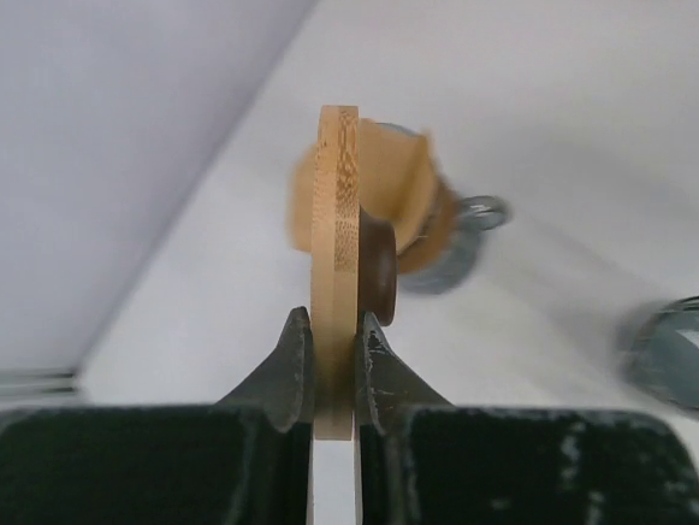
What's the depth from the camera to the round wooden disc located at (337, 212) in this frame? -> 12.2 cm.
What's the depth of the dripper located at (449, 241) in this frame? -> 37.2 cm.
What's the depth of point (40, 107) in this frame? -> 46.2 cm.
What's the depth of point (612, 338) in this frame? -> 39.6 cm.
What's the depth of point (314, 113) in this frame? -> 57.7 cm.
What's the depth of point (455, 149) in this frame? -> 48.8 cm.
